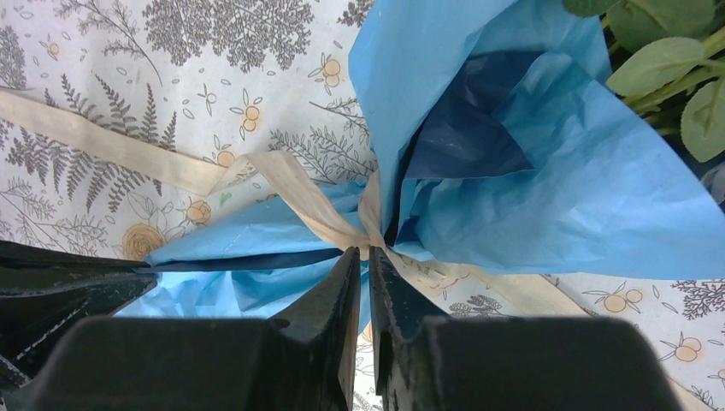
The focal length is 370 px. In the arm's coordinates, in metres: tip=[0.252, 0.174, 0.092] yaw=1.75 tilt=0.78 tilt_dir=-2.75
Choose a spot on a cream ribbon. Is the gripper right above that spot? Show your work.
Cream ribbon: pixel (308, 197)
Going straight down, the gripper lands at: (372, 246)
Offset right in the picture ≈ -0.034 m
Offset up in the picture ≈ 0.021 m
Picture right, in the arm's axes = (cos(yaw), sin(yaw)) = (cos(1.75), sin(1.75)) = (-0.178, 0.984)
Picture up, in the arm's axes = (-sin(yaw), cos(yaw)) = (-0.984, -0.178)
Move = offset right × picture right + offset up × picture up = -0.034 × (-0.178, 0.984) + 0.021 × (-0.984, -0.178) = (-0.015, -0.037) m
Goal = tip + move = (0.252, 0.174) + (-0.015, -0.037) = (0.237, 0.137) m
Length of the move = √((-0.015)² + (-0.037)²) = 0.040 m
Lined up (within 0.02 m)? 0.040 ≥ 0.02, so no
